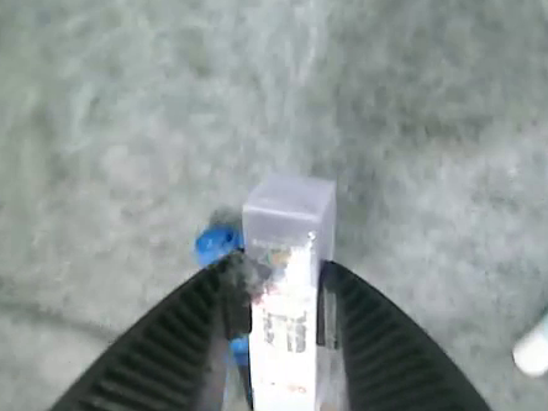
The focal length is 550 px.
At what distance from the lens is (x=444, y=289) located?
6.63 inches

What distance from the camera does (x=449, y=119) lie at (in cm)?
13.8

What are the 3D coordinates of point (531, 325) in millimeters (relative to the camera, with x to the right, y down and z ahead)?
(82, 38, 173)

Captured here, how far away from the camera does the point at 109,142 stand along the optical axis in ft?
0.494

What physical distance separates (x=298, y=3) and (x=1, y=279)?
0.126m

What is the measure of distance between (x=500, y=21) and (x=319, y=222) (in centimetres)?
6.3

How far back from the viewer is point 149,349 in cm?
10.1

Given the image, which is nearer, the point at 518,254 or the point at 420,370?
the point at 420,370

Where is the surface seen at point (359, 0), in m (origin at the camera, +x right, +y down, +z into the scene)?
(0.019, -0.047, 0.124)

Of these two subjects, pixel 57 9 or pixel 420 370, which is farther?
pixel 57 9

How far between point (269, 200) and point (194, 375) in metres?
0.039

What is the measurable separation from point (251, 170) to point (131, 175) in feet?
0.108

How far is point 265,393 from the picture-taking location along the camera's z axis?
148 mm

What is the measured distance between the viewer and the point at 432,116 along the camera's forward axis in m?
0.138

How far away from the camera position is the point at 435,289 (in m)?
0.169

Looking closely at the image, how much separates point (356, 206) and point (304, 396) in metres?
0.052

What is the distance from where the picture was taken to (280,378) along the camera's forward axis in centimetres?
14.3

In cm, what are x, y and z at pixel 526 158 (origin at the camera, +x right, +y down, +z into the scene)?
(6.6, -1.2, 14.2)

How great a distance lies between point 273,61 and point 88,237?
78mm

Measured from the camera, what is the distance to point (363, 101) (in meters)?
0.138
